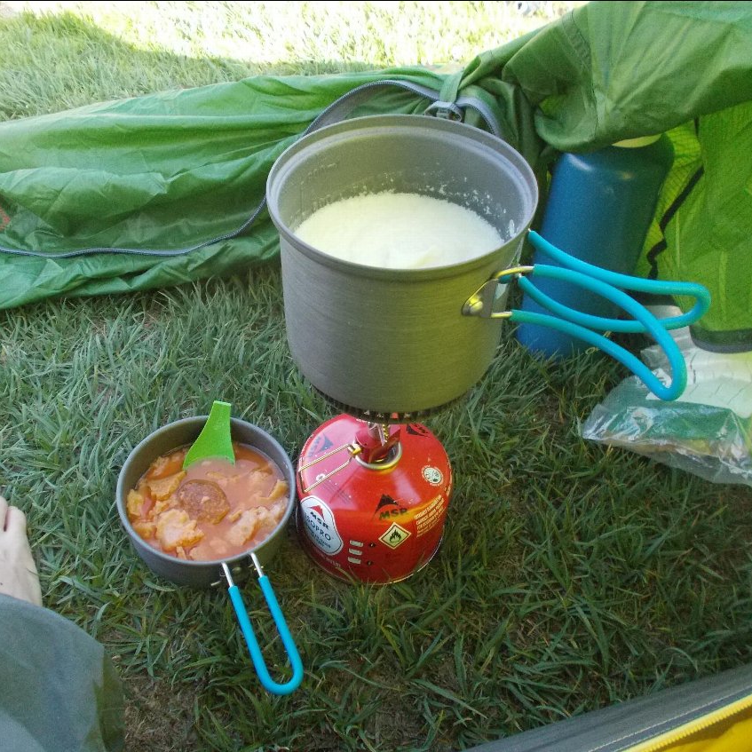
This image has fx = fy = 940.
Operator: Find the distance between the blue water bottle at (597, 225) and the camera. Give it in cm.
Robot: 72.3 cm.
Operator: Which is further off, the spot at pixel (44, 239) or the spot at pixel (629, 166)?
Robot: The spot at pixel (44, 239).
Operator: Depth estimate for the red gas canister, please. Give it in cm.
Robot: 62.4 cm.
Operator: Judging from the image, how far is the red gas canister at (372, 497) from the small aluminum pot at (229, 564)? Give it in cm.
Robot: 10.4 cm.
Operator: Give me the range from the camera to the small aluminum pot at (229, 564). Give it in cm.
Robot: 61.9 cm.
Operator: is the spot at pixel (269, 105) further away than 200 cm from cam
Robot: Nope.
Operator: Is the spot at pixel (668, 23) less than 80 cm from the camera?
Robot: Yep.
